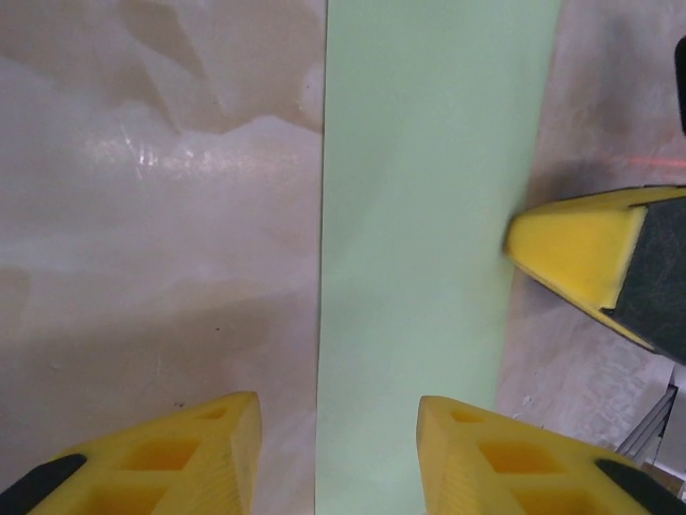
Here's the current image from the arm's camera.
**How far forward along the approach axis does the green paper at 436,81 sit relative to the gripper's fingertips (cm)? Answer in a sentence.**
Ignoring sideways offset, the green paper at 436,81 is ahead of the fingertips along the gripper's axis by 5.6 centimetres.

